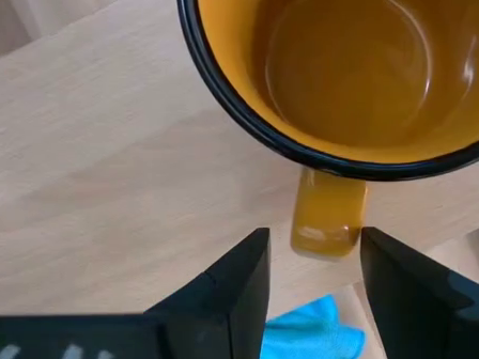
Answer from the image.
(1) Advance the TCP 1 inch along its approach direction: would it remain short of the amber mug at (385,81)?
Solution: Yes.
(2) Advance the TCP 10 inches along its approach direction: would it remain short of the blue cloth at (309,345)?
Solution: No.
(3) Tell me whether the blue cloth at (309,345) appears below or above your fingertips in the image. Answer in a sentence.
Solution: In the image, the blue cloth at (309,345) is below the fingertips.
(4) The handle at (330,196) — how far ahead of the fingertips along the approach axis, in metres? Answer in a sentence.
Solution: To be level with the handle at (330,196), the gripper must still advance 0.008 metres.
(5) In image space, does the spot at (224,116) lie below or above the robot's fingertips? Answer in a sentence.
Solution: In the photo, the spot at (224,116) is above the robot's fingertips.
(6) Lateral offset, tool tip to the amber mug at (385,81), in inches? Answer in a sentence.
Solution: The lateral move that lines the hand up with the amber mug at (385,81) is 1.3 inches to the right.
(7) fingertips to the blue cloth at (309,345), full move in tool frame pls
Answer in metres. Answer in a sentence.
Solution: The TCP reaches the blue cloth at (309,345) after a tool-frame translation of 0.009 metres to the right, 0.181 metres down and 0.134 metres forward.
